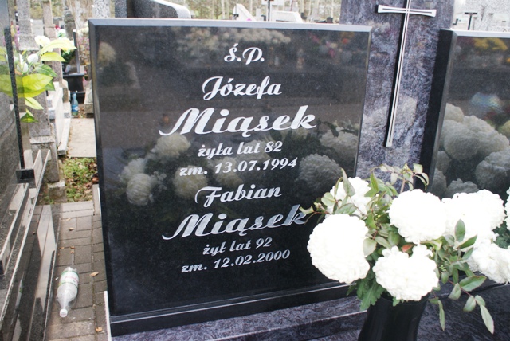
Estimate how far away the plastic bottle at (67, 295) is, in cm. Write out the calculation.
Edges: (71, 267), (62, 317)
Real size ≈ 25.6 cm
Size in pixels = sqrt((71 - 62)^2 + (317 - 267)^2) = 51 px
Focal length ≈ 430 px
Distance from the camera = focal length * real size / size in pixels = 430 * 25.6 / 51 = 215.8 cm
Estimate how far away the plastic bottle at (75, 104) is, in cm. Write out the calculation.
Edges: (74, 91), (75, 116)
Real size ≈ 31.8 cm
Size in pixels = sqrt((75 - 74)^2 + (116 - 91)^2) = 25 px
Distance from the camera = focal length * real size / size in pixels = 430 * 31.8 / 25 = 547.0 cm
